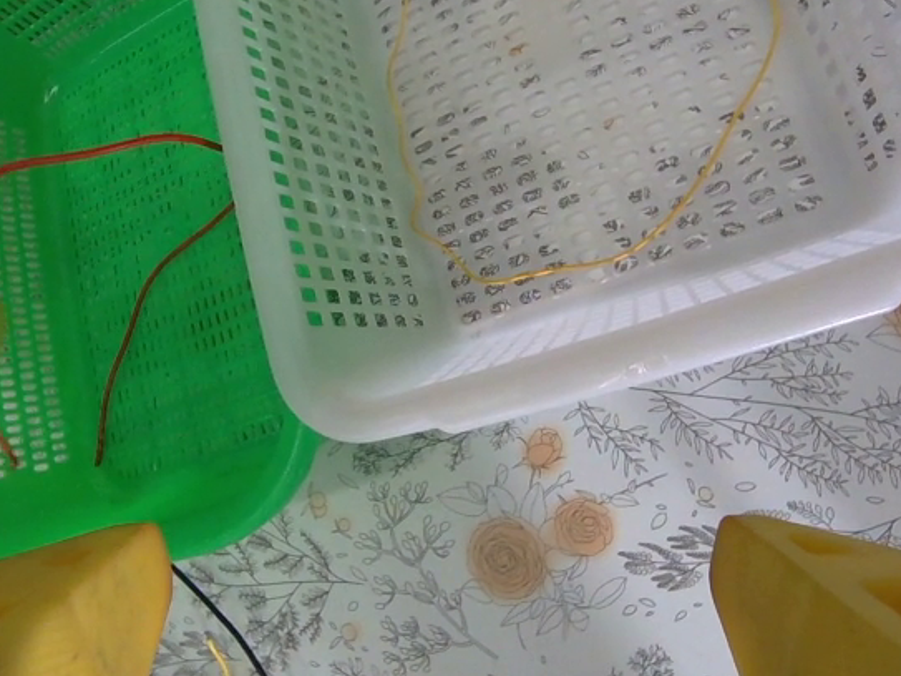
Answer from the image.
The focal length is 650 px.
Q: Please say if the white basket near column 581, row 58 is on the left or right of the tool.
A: right
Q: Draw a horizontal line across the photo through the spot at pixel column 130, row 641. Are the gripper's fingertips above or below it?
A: above
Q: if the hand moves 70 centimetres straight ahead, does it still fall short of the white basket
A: no
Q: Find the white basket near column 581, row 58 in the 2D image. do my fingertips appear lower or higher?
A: lower
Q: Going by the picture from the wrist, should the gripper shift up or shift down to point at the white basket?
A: up
